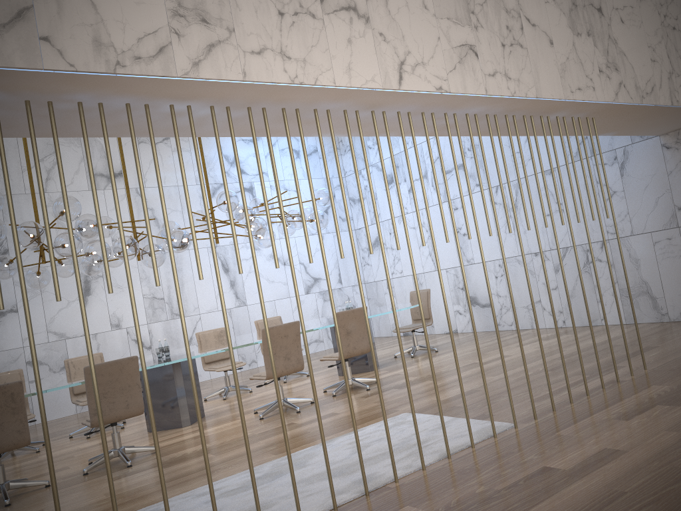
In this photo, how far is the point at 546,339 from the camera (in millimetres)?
8569

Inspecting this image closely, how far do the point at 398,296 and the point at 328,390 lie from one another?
5.27 metres

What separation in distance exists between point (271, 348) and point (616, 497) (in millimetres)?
1959

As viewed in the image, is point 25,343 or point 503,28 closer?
point 503,28

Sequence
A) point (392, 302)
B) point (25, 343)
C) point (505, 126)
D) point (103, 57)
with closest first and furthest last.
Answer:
point (103, 57), point (392, 302), point (505, 126), point (25, 343)

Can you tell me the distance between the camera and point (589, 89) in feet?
17.1

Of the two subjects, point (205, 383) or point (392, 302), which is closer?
point (392, 302)

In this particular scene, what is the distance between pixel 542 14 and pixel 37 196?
8472 mm

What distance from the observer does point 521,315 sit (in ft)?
33.0

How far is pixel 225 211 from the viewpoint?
7276 mm

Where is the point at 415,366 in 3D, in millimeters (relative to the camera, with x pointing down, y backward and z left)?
(1554, -8274, -1050)

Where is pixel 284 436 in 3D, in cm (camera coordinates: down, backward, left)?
(103, -337, 32)

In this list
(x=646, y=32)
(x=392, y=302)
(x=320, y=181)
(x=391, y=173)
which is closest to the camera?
(x=392, y=302)

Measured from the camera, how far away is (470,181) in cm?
1062

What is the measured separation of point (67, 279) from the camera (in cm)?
1000

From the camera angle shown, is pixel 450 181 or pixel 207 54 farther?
pixel 450 181

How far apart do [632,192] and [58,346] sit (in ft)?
30.2

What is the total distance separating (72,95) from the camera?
3.02 meters

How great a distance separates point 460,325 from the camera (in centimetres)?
1124

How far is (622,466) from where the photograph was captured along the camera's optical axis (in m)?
3.35

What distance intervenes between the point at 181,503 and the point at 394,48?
3.41 m

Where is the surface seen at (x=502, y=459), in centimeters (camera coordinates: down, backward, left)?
(132, -383, -105)

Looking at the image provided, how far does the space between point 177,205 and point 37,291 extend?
9.50ft
